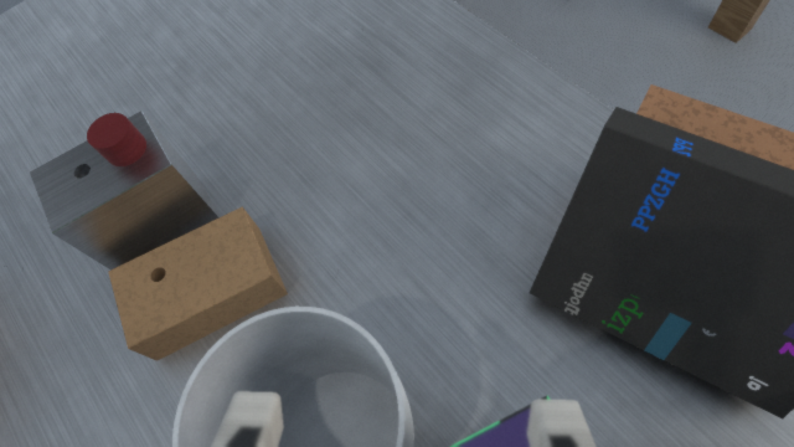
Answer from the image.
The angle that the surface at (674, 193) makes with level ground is 60°.
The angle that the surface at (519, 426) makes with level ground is 0°.
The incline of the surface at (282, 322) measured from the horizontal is 90°.
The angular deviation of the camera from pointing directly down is 27°.
